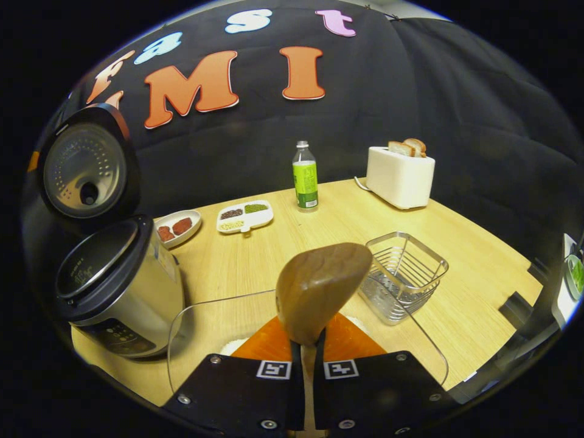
Input: i need the depth for the white boxy toaster at (400, 176)
Measure in inches. Tell me briefly.
Output: It's roughly 16.0 inches from the lens.
Input: the point at (356, 173) vs the point at (305, 154), which is further away
Tell me briefly.
Output: That's the point at (356, 173).
Input: Taking depth into account, what's the distance between the green-labelled plastic bottle at (305, 176) and the white boxy toaster at (400, 176)? Measure in inches. Tell me briefly.
Output: Looks like 9.2 inches.
Input: Distance of the point at (367, 97) from the lens? Measure in inches. Tell me briefly.
Output: The camera is 22.4 inches from the point at (367, 97).
